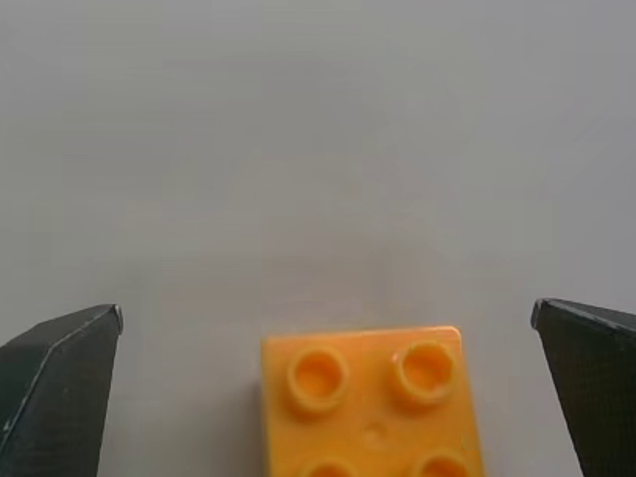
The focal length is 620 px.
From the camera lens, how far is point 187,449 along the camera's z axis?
10.0cm

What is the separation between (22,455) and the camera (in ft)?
0.195

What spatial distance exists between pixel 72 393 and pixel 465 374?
0.057 m

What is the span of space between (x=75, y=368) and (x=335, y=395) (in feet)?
0.123

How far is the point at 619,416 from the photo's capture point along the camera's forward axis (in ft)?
0.262

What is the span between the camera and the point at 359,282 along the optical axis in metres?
0.124

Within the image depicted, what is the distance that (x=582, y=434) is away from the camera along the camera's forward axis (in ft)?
0.287

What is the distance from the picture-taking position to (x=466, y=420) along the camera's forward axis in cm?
9.3

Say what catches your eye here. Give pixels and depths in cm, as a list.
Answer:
- cube (378, 440): 9.0 cm

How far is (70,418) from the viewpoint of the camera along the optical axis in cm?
7.2

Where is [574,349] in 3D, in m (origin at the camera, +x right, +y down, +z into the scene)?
(0.036, 0.016, 0.089)

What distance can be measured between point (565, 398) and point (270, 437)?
0.043 meters

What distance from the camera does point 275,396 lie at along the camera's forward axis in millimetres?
91

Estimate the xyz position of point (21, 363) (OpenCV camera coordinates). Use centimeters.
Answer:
(-3.4, 1.4, 6.6)
